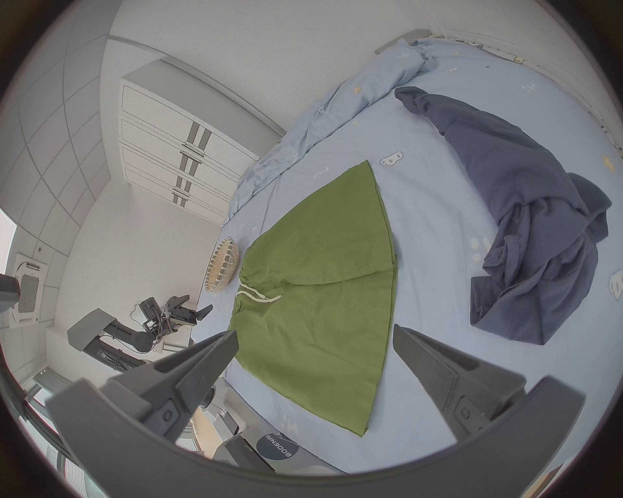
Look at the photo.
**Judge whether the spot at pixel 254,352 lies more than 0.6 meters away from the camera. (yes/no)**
no

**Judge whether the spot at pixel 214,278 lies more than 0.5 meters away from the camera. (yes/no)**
yes

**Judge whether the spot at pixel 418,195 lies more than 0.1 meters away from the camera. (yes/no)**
yes

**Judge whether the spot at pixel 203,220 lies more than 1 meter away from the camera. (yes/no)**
yes

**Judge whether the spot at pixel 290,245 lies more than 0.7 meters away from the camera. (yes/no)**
no

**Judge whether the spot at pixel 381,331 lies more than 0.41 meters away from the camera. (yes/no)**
no

